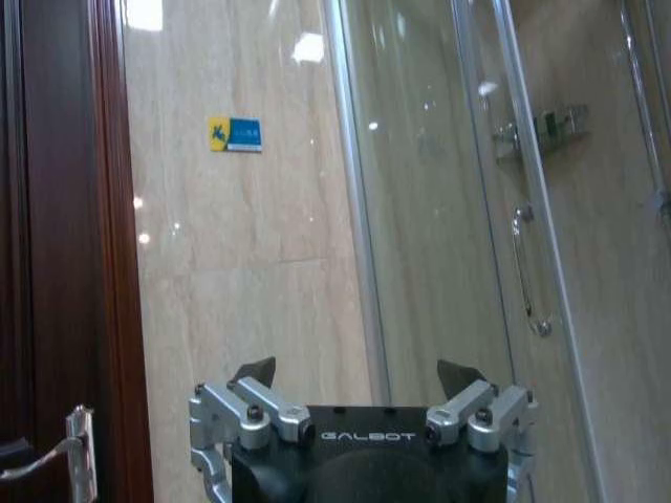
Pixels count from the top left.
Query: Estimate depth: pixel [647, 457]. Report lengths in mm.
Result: 1080
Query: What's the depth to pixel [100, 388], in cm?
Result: 70.1
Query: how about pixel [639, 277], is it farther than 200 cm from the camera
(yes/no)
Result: No
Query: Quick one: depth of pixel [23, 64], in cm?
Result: 73.1
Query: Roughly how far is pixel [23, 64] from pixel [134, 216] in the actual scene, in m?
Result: 0.359
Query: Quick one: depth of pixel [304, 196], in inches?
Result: 34.5
